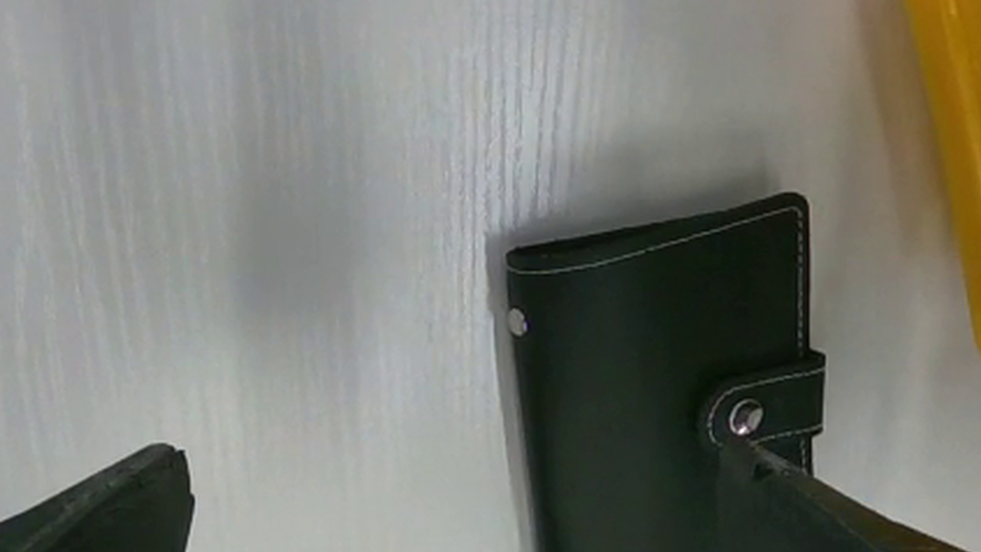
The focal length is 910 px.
(1) Is the card holder at pixel (659, 335) positioned less than 20 centimeters from the arm's fingertips? Reply YES or NO.
Solution: YES
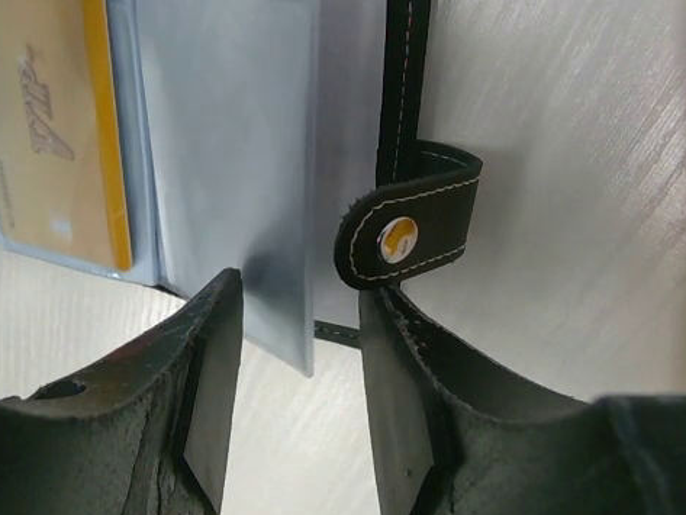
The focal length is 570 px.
(2) Is the gold credit card at pixel (34, 34) positioned less than 6 centimeters from the arm's fingertips? Reply YES or NO.
Solution: NO
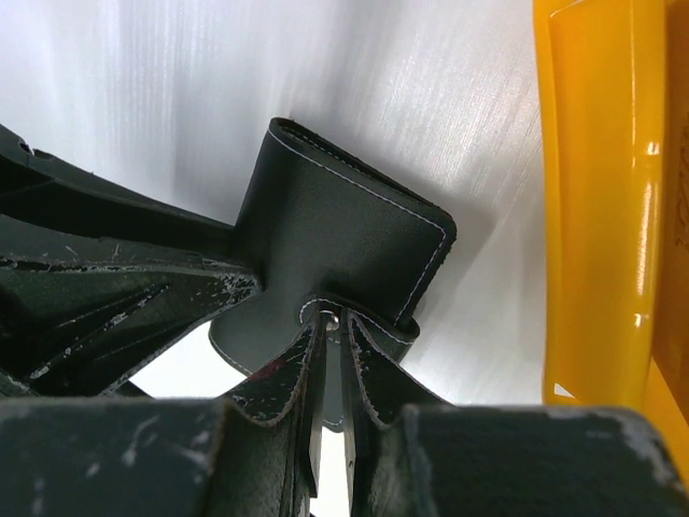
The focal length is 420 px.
(3) Is the orange bin at pixel (614, 56) positioned less than 20 centimeters from the arm's fingertips? Reply YES or NO.
Solution: YES
